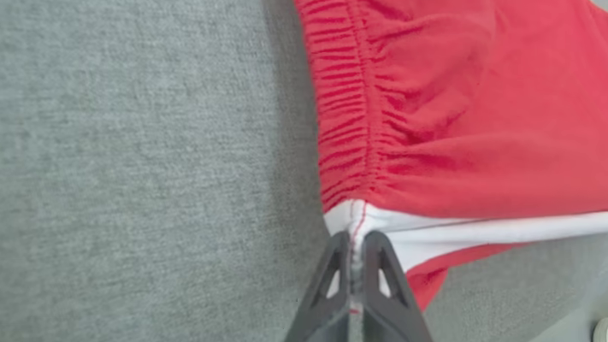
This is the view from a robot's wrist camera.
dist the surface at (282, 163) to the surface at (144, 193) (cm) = 4
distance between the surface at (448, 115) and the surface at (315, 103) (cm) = 5
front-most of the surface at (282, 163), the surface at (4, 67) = surface at (4, 67)
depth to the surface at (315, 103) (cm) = 13
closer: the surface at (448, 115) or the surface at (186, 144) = surface at (186, 144)
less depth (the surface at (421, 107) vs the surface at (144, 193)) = surface at (144, 193)
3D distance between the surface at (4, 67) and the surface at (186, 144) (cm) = 4
